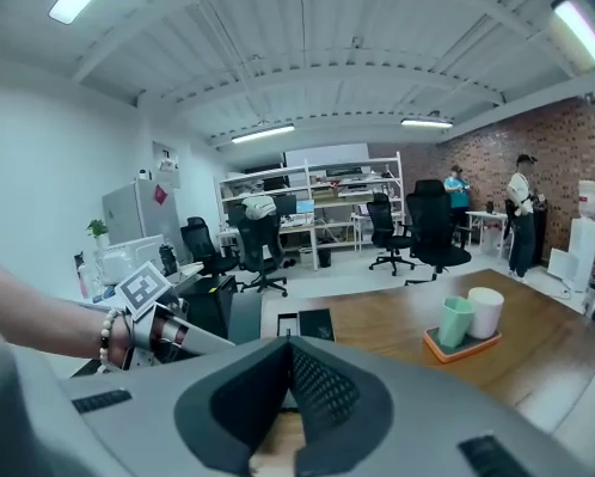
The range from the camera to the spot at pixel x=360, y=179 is 137.7 in.
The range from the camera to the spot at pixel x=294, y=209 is 123.7 in.
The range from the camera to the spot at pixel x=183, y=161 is 88.7 in.
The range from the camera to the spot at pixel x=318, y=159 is 189.7 in.
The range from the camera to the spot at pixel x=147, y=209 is 47.8 in.
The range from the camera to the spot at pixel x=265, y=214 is 67.5 in.
